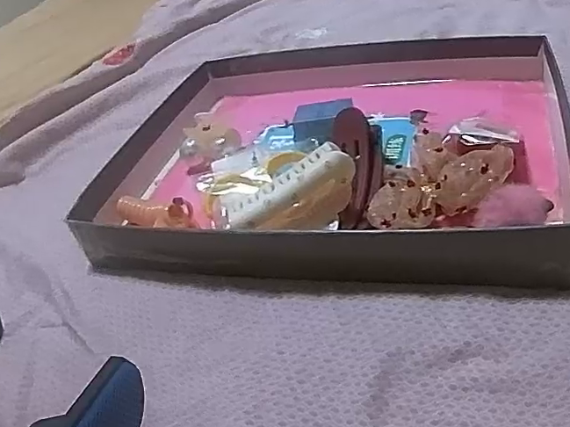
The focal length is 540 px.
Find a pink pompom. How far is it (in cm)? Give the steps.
Pixel: (518, 204)
Edges: (477, 208), (552, 202)
Apparent size = √((552 - 477)² + (208 - 202)²) = 75 px
Real size ≈ 3.8 cm
Distance from the camera = focal length · real size / apparent size = 540 · 3.8 / 75 = 27.4 cm
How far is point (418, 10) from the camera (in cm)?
56.3
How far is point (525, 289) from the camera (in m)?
0.254
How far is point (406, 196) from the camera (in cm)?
28.3
